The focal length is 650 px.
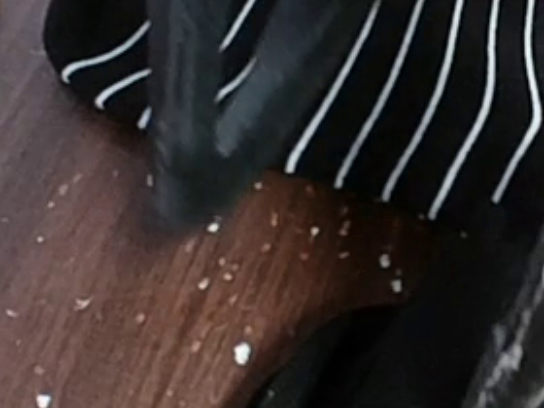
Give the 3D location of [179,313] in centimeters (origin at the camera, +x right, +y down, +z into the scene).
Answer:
(-1.9, 2.2, 13.3)

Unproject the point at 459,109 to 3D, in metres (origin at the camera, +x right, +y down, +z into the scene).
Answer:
(0.045, -0.023, 0.150)

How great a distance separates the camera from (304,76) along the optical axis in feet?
0.417

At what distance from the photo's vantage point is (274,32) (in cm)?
13.0

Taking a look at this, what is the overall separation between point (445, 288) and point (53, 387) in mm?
79

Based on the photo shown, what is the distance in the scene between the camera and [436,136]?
0.146m

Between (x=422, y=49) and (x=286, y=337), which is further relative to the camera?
(x=422, y=49)

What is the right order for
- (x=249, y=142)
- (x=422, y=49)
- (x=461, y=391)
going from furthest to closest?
(x=422, y=49), (x=249, y=142), (x=461, y=391)

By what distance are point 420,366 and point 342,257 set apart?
1.67 inches

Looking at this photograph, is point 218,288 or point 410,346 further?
point 218,288

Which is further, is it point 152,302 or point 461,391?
point 152,302

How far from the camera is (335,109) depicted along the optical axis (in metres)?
0.151

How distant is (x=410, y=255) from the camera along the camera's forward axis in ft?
0.451

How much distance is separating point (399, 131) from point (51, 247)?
8.3cm

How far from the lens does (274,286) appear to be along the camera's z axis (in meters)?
0.135

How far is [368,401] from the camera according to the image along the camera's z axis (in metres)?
0.096

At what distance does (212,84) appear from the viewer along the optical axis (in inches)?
4.30

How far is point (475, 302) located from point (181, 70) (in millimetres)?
62

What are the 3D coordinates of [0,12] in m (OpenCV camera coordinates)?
(-0.083, -0.054, 0.179)

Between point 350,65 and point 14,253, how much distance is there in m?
0.091

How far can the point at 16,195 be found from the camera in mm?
148

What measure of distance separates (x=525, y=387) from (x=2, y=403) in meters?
0.101

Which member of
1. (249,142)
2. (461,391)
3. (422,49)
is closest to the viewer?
(461,391)
